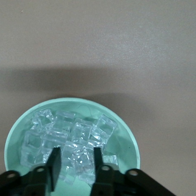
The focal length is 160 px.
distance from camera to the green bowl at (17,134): 15.5 cm
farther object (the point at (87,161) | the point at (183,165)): The point at (183,165)
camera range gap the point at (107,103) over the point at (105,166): 7.9 cm
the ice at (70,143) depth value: 17.8 cm
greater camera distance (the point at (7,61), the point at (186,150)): The point at (186,150)
